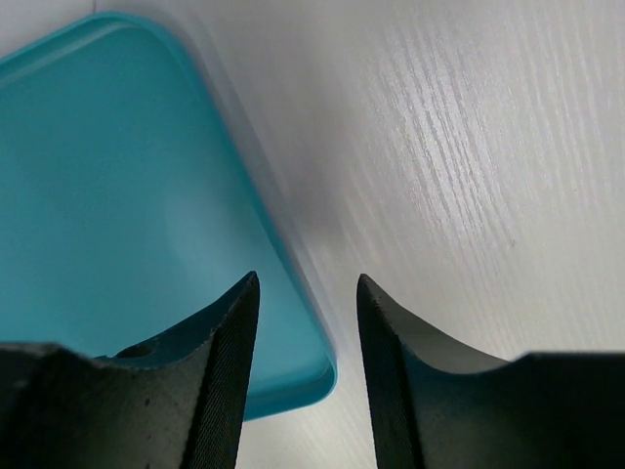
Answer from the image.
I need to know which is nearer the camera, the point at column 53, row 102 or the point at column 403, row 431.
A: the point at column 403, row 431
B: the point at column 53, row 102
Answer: A
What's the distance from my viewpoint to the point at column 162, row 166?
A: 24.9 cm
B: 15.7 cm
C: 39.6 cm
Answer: B
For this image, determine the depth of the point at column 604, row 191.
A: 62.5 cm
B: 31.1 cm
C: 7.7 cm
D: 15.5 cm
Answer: D
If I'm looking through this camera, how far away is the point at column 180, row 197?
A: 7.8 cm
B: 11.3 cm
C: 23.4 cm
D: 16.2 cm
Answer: D
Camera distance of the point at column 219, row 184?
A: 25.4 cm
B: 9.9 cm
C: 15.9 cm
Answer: C
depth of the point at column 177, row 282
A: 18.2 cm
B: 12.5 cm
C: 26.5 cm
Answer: A
